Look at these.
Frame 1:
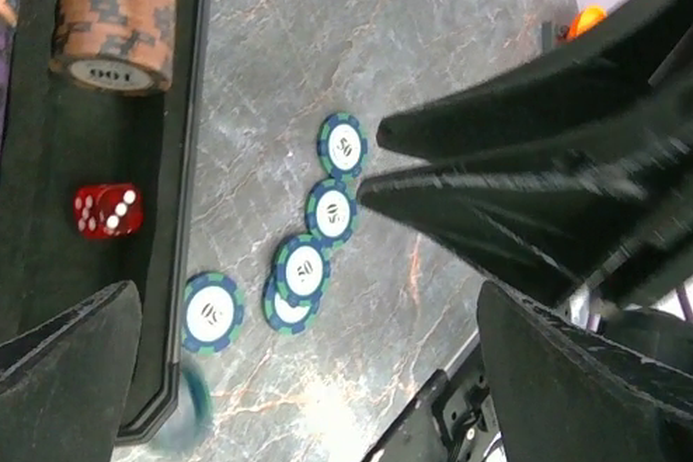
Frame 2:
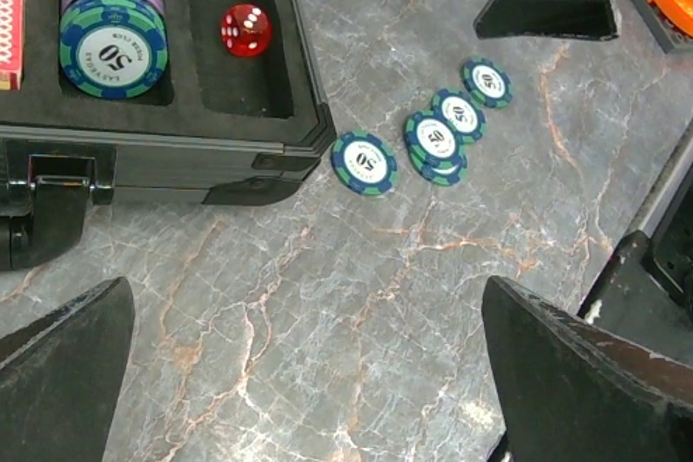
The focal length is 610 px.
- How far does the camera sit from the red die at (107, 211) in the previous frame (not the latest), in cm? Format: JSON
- {"result_cm": 20.5}
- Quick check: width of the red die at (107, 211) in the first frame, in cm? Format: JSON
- {"result_cm": 2.4}
